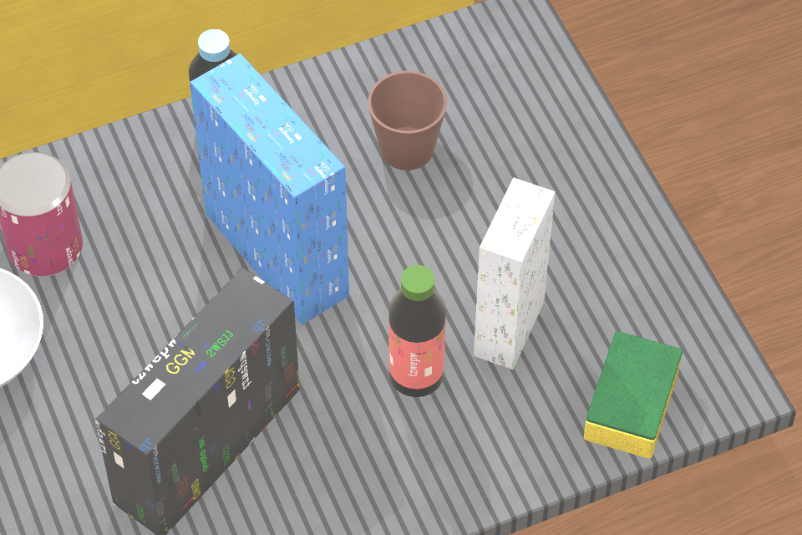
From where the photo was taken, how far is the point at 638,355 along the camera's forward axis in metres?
2.125

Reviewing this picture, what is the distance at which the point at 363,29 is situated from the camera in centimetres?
267.0

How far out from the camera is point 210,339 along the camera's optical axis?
6.560 feet

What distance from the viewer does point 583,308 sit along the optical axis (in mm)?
2202

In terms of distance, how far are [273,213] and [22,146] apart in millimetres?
597

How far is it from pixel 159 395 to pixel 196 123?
298 mm

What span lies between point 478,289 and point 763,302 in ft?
3.439

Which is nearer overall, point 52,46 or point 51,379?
point 51,379

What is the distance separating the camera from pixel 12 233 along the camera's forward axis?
7.111ft

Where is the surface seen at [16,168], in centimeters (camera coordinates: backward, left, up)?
(-215.8, 36.3, 9.3)

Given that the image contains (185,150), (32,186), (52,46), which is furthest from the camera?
(52,46)

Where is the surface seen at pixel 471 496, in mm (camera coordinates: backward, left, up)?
(-2088, -64, -209)

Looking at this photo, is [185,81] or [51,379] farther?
[185,81]

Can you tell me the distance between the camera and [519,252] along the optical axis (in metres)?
2.017

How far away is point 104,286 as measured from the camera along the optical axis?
2.216 meters

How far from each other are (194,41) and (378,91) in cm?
37.3

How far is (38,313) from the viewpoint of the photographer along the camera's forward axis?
2.148 m
